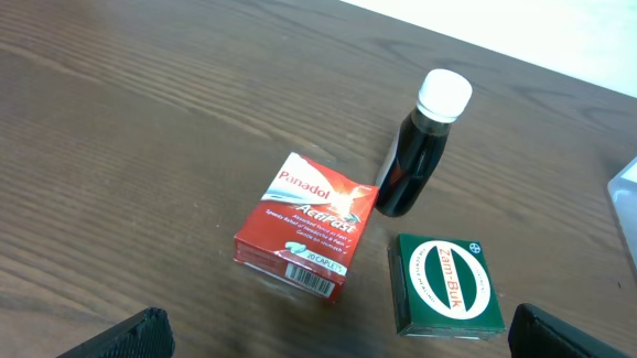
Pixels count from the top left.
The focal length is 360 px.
distance from fingertips to the dark bottle = 17.0 cm
sideways offset of the red box near (x=299, y=236) from fingertips = Left by 2.0 cm
the green Zam-Buk box near (x=445, y=302) L/R of the fingertips = Right
lateral move to align with the white cap = Right by 7.0 cm
Image vertical correction to aim the gripper at the white cap = Up
forward fingertip travel left to the green Zam-Buk box near (x=445, y=302) = 9.9 cm
